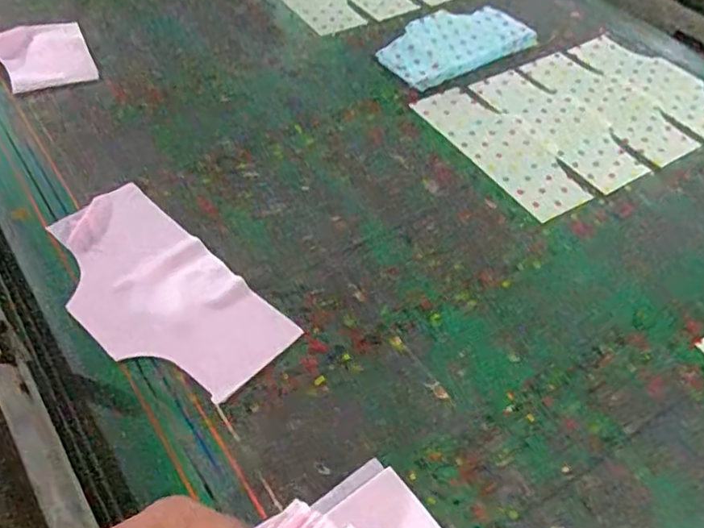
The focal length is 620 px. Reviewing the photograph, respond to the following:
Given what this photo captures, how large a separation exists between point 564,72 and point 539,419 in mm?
694

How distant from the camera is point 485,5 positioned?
4.143ft

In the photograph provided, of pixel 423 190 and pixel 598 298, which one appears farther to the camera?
pixel 423 190

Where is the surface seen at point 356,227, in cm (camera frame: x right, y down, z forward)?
(0.3, -4.7, 81.2)

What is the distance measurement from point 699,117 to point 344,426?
858 mm

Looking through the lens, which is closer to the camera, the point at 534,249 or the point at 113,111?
the point at 534,249

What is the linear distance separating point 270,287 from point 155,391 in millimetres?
182

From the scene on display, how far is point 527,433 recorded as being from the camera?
656mm

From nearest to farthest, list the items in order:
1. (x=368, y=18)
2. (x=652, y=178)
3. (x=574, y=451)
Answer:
(x=574, y=451) < (x=652, y=178) < (x=368, y=18)

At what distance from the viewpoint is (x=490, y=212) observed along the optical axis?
866 millimetres

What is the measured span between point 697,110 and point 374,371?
801 mm

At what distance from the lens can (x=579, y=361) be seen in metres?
0.721

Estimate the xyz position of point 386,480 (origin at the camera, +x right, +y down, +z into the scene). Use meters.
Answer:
(0.032, 0.207, 0.589)

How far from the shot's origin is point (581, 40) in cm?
122.6

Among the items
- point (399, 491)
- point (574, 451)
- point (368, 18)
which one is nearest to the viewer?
point (399, 491)

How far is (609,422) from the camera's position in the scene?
0.676 metres

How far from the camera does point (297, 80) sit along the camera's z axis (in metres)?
0.994

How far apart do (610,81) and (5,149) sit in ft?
3.306

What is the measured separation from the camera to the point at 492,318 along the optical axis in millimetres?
737

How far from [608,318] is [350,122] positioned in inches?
17.82

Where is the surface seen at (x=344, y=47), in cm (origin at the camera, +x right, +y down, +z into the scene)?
(-1.7, -38.6, 112.1)

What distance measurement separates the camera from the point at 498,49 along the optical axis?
1.143 m

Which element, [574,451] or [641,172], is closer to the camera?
[574,451]
